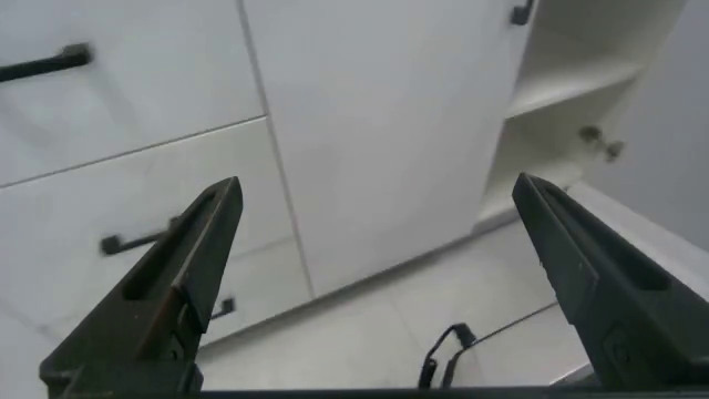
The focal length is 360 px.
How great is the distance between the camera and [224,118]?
42.0 centimetres

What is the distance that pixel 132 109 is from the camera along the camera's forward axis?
1.227 feet

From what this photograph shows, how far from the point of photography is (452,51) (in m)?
0.484

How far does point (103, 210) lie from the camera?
0.436 m

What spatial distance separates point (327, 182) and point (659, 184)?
75.4cm

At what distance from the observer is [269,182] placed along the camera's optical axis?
1.670 feet

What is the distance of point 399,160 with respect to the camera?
581 millimetres

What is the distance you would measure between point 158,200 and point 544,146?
0.970 m

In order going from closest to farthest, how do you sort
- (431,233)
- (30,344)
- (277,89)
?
1. (277,89)
2. (30,344)
3. (431,233)

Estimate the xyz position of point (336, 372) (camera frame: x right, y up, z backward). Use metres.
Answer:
(-0.034, -0.346, -0.742)

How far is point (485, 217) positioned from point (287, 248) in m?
0.483

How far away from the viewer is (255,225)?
1.812ft

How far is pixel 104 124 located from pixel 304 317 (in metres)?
0.581

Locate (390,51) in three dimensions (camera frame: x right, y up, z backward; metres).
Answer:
(0.046, 0.188, -0.448)

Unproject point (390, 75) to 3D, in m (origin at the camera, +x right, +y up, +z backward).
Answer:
(0.049, 0.166, -0.472)

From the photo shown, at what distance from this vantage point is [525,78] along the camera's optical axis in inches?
29.35

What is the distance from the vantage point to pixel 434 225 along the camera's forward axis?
0.756 m

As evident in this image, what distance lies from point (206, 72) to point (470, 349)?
723 mm

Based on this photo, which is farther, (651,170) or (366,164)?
(651,170)

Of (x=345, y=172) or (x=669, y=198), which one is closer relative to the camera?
(x=345, y=172)

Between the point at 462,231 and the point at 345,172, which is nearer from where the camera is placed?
the point at 345,172

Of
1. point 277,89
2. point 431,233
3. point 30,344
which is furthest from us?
point 431,233

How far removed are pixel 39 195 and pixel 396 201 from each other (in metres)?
0.491
